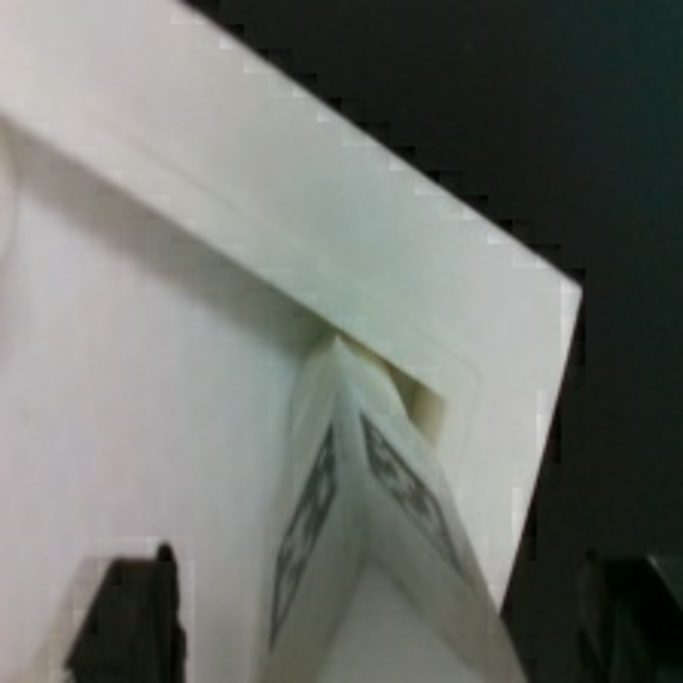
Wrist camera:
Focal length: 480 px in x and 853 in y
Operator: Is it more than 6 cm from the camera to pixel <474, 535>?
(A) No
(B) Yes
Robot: (B)
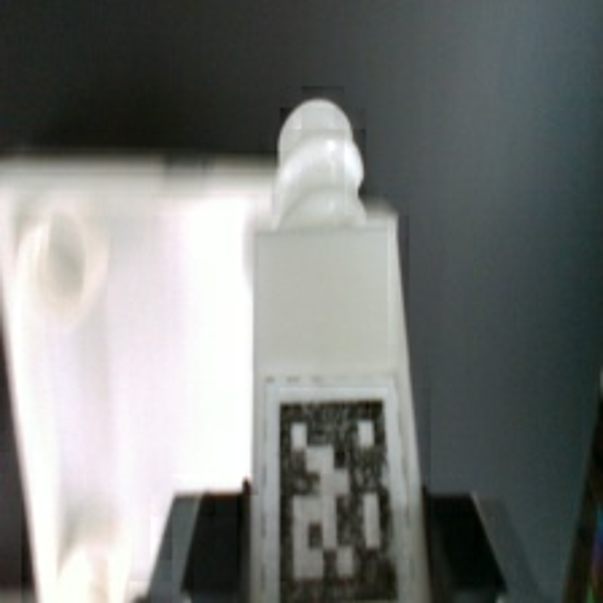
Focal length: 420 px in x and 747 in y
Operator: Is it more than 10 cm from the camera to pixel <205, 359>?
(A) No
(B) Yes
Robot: (B)
